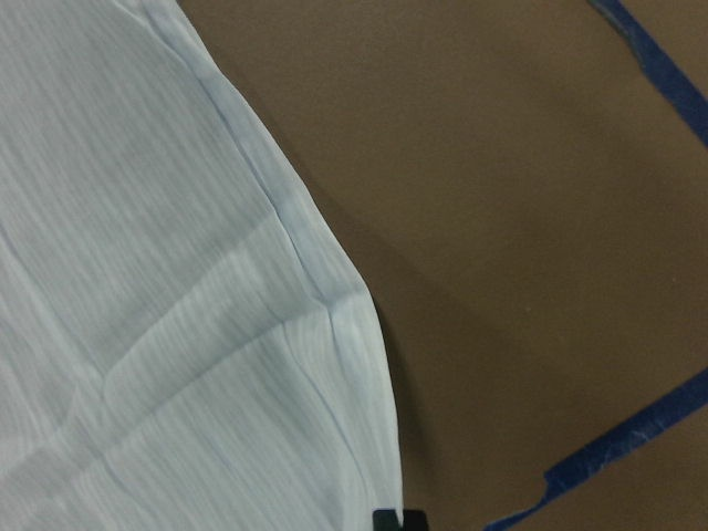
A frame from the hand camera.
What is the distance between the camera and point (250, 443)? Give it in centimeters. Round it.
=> 21 cm
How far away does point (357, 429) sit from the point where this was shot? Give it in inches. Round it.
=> 8 in
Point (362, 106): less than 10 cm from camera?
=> nope
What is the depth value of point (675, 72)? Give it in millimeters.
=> 181 mm
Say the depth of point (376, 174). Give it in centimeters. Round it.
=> 20 cm
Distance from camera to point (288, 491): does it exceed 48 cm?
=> nope
